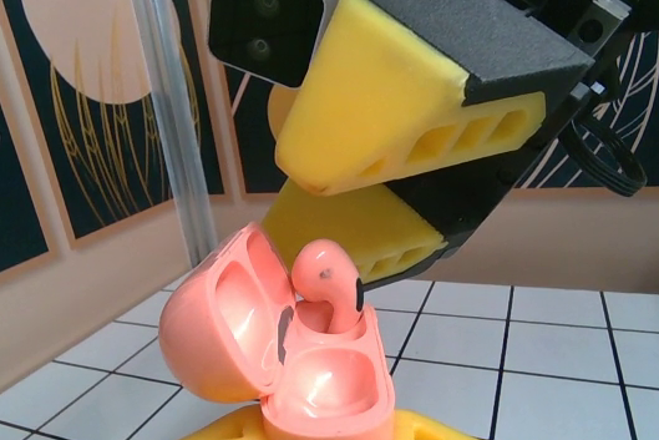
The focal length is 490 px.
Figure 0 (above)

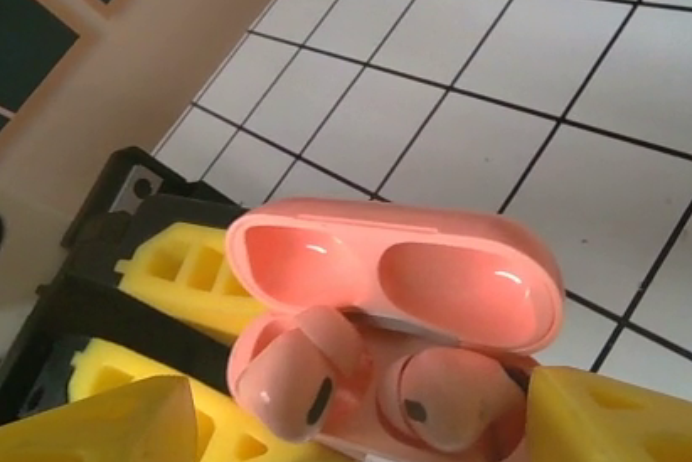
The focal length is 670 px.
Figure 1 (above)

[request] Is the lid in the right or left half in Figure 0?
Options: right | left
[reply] left
